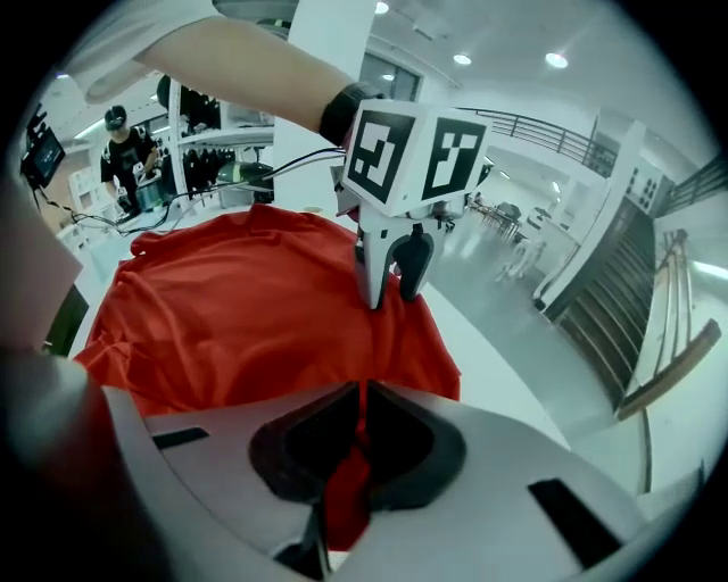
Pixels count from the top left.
How far off is the spot at (324, 373) from whoever took this picture? Answer in a sentence.
Answer:
The spot at (324, 373) sits about 0.136 m away.
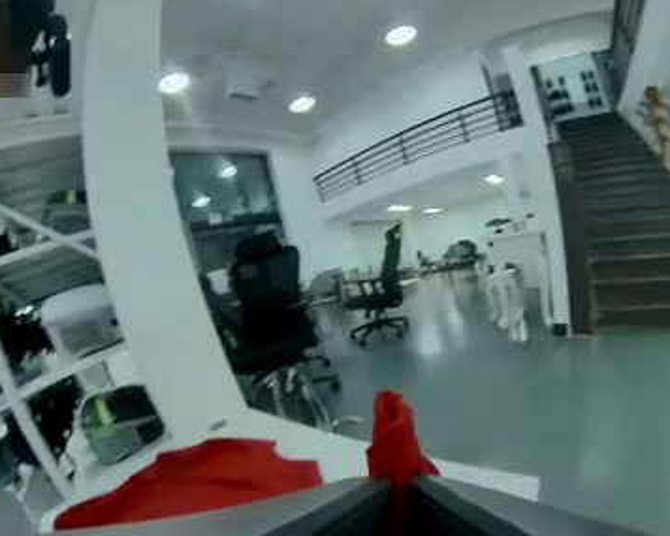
How far off is the spot at (569, 369) from whoever took this picture? Answer in a sentence.
Answer:
The spot at (569, 369) sits about 1.155 m away.
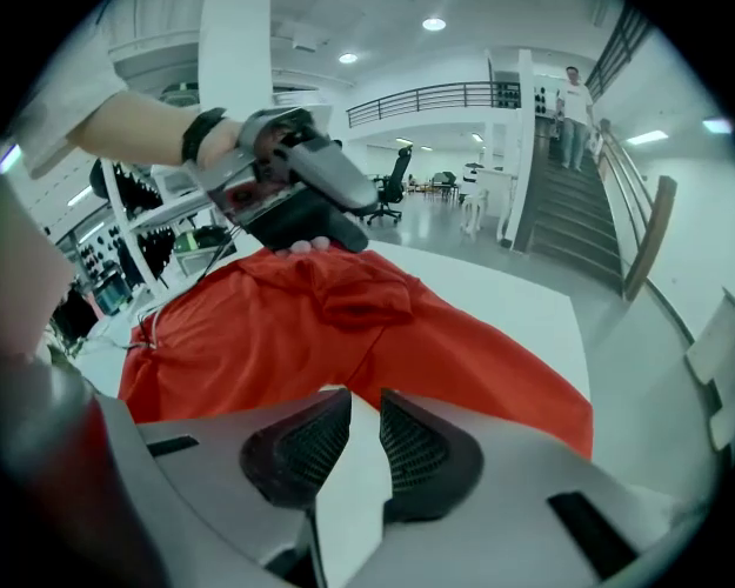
How far off is the spot at (360, 387) from whoever took this picture? Answer in a sentence.
Answer:
The spot at (360, 387) sits about 0.141 m away.
